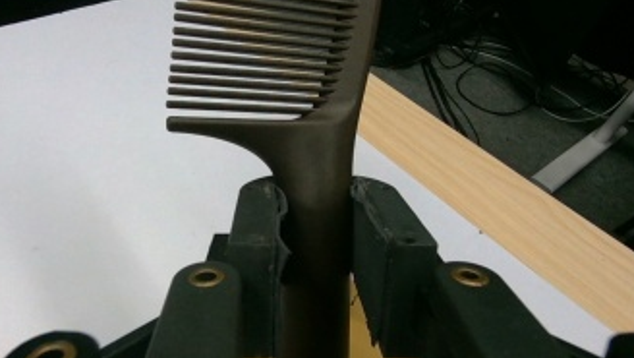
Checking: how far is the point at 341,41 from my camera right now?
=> 9cm
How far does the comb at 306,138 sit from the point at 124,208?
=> 21cm
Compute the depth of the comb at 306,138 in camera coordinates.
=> 8cm
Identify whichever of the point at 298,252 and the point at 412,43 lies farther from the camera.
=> the point at 412,43
